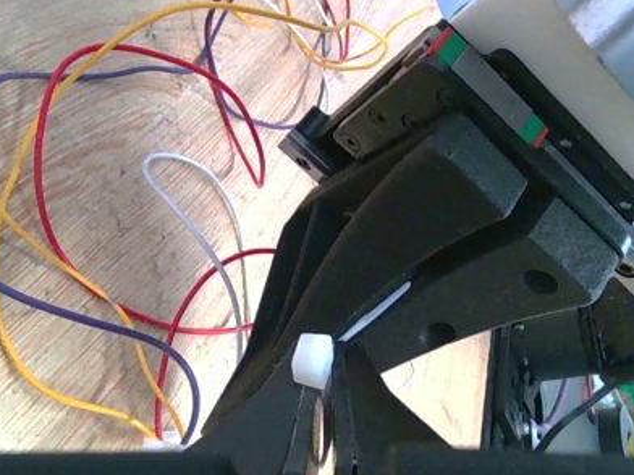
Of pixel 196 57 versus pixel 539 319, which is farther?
pixel 539 319

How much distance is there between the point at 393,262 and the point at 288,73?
0.209 meters

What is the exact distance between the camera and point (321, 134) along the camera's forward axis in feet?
0.649

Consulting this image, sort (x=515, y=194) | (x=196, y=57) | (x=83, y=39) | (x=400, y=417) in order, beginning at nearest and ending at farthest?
(x=400, y=417), (x=515, y=194), (x=83, y=39), (x=196, y=57)

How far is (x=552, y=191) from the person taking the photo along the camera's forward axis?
0.423ft

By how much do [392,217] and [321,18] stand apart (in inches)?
10.99

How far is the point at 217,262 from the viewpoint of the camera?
244mm

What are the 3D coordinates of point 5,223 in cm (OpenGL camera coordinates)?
(-8.4, 0.4, -17.1)

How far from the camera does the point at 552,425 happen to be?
0.597 meters

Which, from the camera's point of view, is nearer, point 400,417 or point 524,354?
point 400,417

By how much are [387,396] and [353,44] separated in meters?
0.354

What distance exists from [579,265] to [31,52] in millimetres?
166

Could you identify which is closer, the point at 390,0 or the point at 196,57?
the point at 196,57

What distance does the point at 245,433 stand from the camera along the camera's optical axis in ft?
0.283

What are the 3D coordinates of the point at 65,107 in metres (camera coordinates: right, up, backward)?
(-0.078, 0.040, -0.200)

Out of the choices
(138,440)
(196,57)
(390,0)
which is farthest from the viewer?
(390,0)

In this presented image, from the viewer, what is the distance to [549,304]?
0.138 m

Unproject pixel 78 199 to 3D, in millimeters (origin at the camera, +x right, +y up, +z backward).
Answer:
(-73, 11, -195)

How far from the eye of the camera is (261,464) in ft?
0.239

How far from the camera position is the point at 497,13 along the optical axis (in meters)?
0.123

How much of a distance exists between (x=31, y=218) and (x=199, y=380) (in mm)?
79

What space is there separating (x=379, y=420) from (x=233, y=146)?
0.200 m

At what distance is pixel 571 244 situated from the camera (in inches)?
5.06
